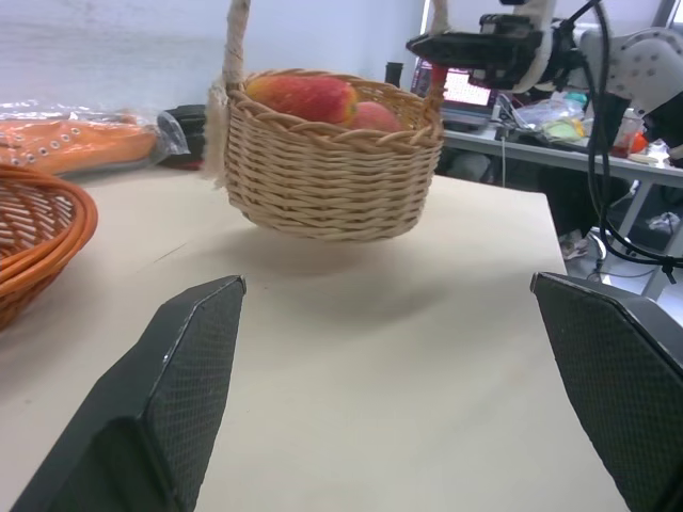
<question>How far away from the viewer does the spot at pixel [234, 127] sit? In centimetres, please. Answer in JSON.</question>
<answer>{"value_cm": 31.2}</answer>
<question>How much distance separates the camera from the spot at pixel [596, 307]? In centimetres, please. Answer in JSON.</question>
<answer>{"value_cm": 7.7}</answer>
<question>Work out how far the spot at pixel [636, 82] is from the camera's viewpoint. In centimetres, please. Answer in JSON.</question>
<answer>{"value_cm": 36.2}</answer>
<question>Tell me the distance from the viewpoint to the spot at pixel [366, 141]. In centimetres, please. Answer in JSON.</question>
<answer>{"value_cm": 28.9}</answer>
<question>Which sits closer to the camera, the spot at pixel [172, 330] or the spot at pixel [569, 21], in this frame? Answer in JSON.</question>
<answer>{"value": "spot at pixel [172, 330]"}</answer>
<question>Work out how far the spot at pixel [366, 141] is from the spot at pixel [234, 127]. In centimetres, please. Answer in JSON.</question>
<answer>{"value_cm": 10.1}</answer>
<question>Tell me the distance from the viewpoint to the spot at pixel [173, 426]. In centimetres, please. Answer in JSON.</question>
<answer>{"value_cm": 6.2}</answer>
